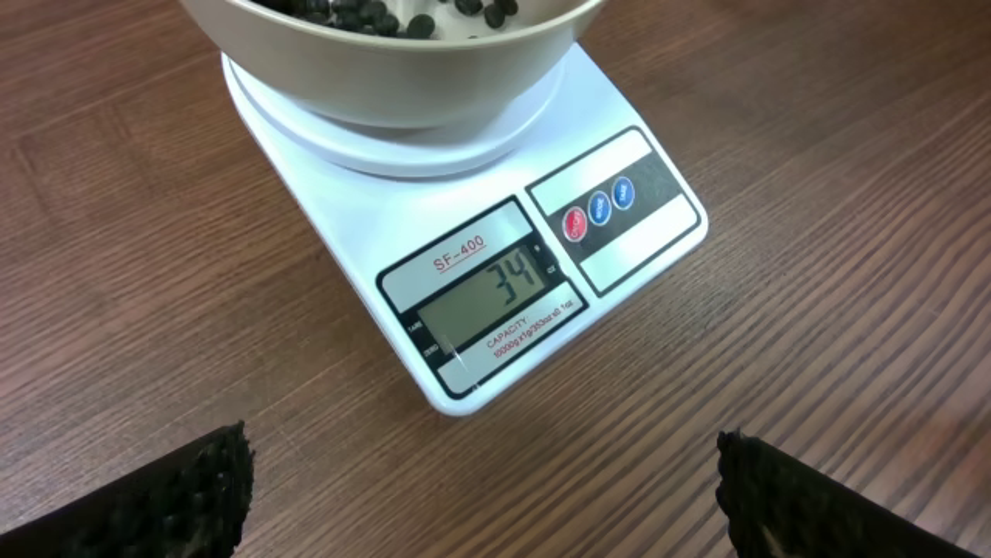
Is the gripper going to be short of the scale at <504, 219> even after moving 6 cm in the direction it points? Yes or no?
Yes

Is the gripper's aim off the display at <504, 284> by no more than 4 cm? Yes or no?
Yes

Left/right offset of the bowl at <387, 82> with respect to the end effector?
Left 2.9 cm

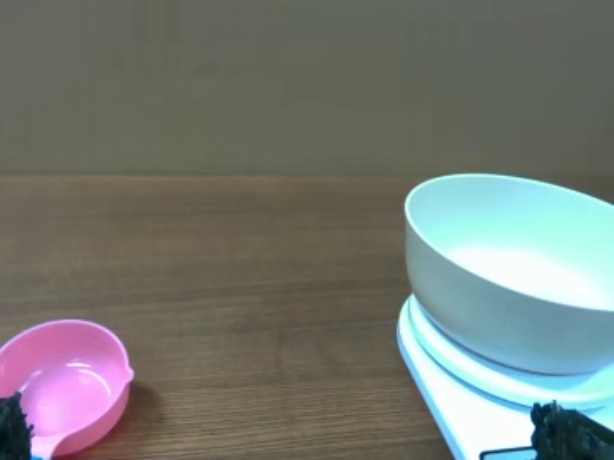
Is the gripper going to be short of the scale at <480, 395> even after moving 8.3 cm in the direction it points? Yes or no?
Yes

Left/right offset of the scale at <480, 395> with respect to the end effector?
Right 10.9 cm

